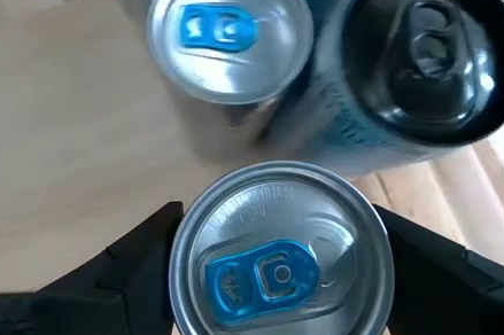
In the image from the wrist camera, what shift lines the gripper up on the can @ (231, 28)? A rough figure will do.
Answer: left: 16 mm / up: 52 mm
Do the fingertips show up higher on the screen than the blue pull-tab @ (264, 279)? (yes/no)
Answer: yes
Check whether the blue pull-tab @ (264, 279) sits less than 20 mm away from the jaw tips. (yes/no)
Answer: no
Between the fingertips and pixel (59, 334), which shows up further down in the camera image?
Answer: pixel (59, 334)
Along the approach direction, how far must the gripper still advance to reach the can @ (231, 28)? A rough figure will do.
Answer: about 29 mm
